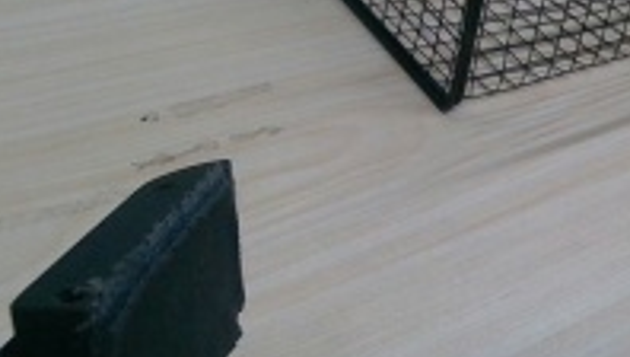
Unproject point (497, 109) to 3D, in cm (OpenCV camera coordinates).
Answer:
(7.6, -2.8, 27.9)

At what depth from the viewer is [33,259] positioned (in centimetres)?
23.0

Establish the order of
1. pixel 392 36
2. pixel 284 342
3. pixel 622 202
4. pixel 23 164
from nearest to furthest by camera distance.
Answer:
pixel 284 342 < pixel 622 202 < pixel 23 164 < pixel 392 36

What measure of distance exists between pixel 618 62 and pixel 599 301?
0.14 meters

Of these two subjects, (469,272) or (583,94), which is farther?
(583,94)

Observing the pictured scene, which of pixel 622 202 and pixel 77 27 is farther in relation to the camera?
pixel 77 27

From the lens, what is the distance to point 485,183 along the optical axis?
249 mm

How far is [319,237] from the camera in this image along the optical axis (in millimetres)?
232

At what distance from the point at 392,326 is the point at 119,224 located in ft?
0.45

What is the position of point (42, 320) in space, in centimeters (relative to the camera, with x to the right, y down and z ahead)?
(-2.4, 1.3, 6.9)

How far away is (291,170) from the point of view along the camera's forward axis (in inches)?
10.08

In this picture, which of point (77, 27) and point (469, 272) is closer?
point (469, 272)

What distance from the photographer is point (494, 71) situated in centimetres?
29.8

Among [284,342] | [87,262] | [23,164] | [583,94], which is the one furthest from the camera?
[583,94]

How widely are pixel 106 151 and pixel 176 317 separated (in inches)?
7.58

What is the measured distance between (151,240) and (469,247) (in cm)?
16.3

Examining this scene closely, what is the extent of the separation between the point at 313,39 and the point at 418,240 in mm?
126

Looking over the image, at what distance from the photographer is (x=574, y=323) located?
20.4cm

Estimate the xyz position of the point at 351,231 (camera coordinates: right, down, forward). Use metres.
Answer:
(0.013, 0.017, 0.234)

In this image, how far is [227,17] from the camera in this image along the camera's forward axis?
33.0 cm

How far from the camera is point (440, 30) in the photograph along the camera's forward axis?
0.32 meters

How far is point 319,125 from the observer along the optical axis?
27.3cm

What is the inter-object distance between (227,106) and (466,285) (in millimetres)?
122
